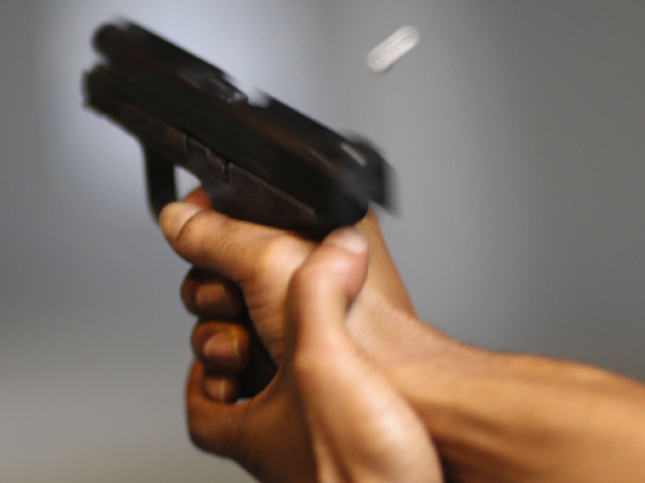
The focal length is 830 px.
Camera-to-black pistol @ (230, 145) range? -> About 16.7 in
